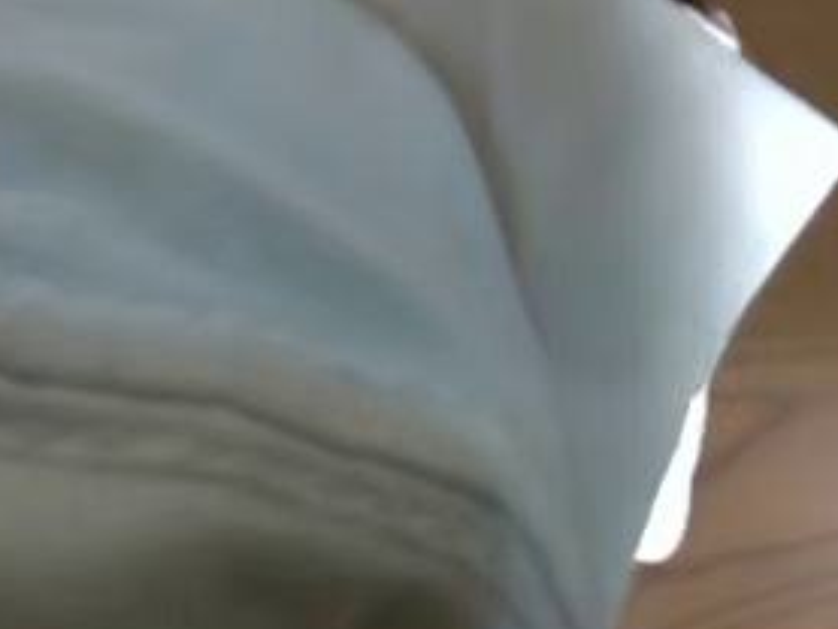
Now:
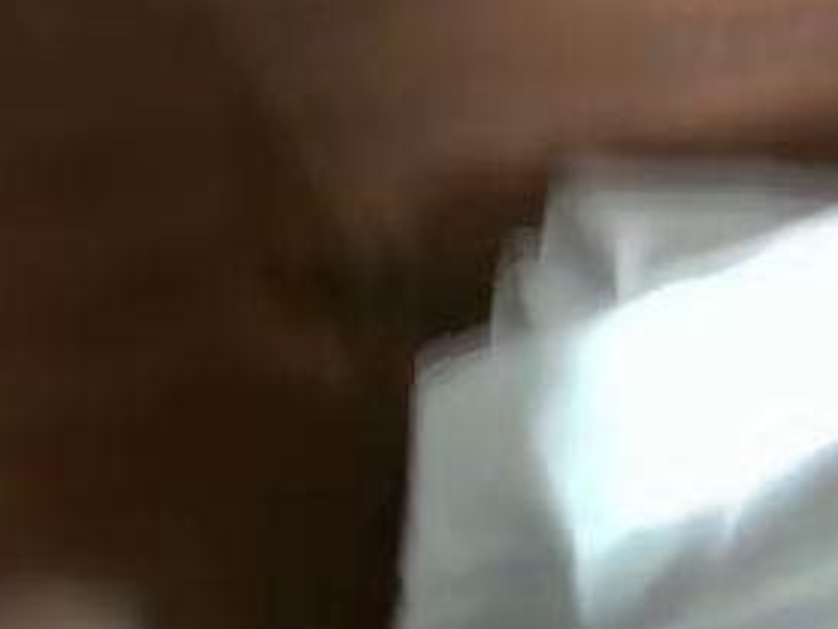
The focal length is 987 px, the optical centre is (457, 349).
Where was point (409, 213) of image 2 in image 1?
out of view
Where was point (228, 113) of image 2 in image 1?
out of view
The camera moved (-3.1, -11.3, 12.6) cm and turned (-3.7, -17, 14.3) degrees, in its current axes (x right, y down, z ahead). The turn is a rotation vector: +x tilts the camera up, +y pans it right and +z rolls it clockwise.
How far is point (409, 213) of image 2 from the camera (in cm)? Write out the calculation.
Same point in image 1: out of view, so can't triangulate
Depth by eye ≈ 10.7 cm
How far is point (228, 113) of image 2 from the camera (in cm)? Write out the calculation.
Same point in image 1: out of view, so can't triangulate
Depth by eye ≈ 10.0 cm
